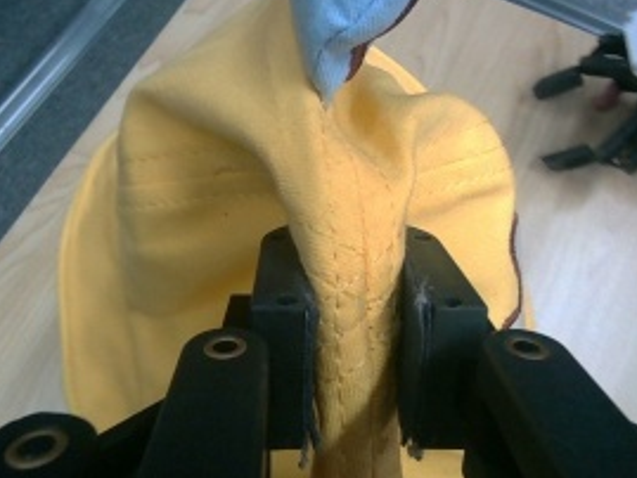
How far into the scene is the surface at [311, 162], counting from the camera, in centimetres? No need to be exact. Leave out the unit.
9

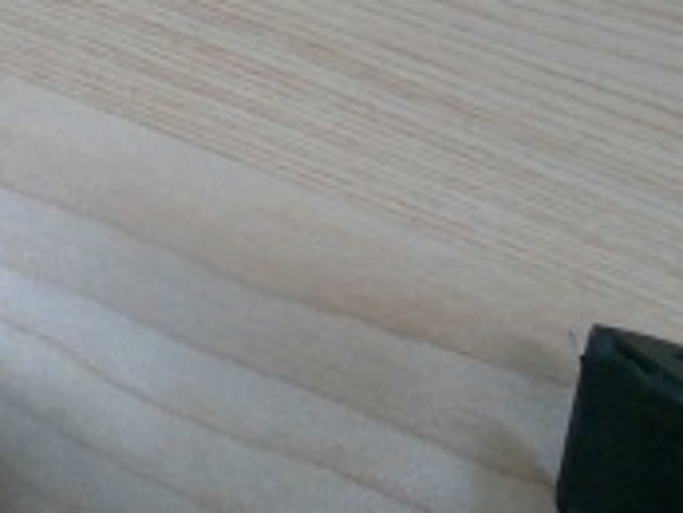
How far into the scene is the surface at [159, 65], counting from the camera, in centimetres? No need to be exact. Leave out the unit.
14

